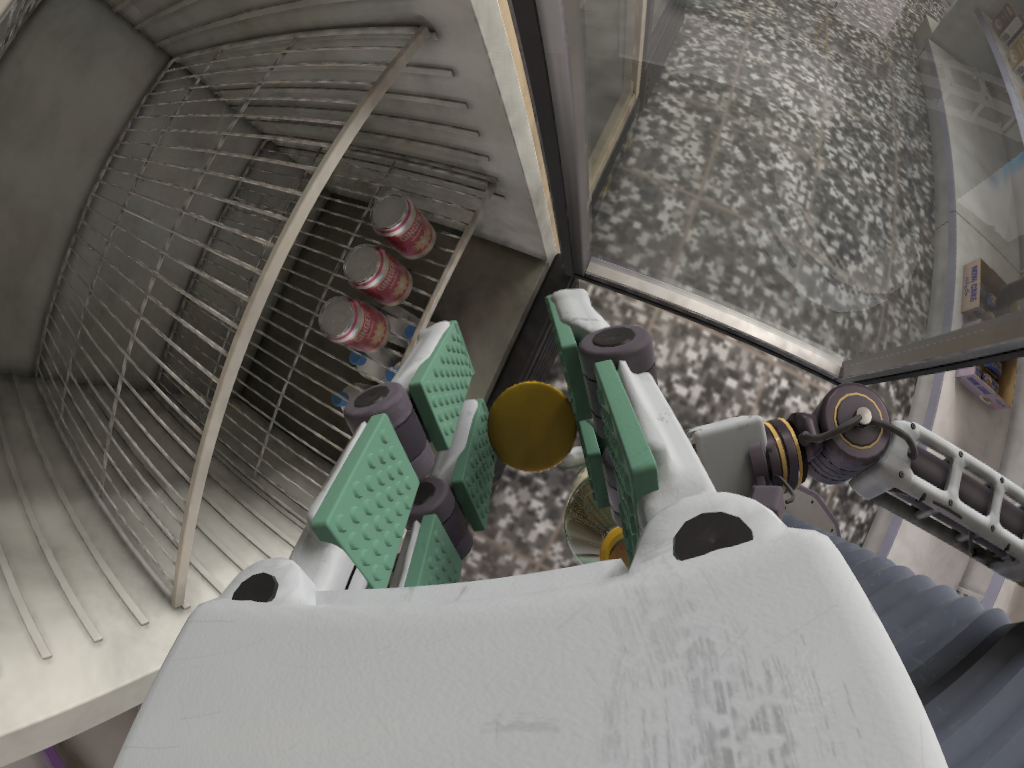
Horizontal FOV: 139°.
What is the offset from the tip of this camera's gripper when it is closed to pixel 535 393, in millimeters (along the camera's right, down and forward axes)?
(5, -2, 12)

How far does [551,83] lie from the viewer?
1.102ft

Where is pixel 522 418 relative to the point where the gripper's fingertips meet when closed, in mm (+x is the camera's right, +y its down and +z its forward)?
(1, 7, 12)

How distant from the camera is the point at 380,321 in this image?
1.890 feet

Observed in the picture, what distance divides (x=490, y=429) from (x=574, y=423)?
0.093ft

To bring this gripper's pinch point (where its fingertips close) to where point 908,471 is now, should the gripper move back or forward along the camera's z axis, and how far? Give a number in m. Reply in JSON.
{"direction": "forward", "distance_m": 0.095}

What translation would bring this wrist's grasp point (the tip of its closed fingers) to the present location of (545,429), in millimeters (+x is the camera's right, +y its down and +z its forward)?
(9, 10, 11)

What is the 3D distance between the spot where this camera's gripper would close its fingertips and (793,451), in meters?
0.260

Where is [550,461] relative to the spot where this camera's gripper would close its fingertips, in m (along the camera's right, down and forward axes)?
(0.010, 0.021, 0.009)

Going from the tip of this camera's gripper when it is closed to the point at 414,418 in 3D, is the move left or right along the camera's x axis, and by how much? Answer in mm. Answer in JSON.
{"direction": "left", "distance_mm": 25}

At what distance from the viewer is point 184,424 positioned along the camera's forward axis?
2.253ft

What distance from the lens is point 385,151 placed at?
64.5 centimetres

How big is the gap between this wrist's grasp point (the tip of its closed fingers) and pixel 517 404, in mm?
13

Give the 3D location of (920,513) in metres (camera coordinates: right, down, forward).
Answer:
(0.361, 0.114, 0.236)

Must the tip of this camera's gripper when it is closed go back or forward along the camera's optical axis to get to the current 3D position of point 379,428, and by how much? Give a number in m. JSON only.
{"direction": "back", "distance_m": 0.047}

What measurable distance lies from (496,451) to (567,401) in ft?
0.096

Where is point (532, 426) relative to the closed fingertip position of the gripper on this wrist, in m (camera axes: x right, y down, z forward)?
(0.004, 0.009, 0.011)

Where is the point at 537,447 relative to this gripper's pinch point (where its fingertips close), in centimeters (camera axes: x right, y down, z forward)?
(0.6, 1.6, 1.1)

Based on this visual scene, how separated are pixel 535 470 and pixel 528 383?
29 millimetres

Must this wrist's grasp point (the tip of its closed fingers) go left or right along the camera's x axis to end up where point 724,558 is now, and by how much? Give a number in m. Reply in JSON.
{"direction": "right", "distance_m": 0.017}
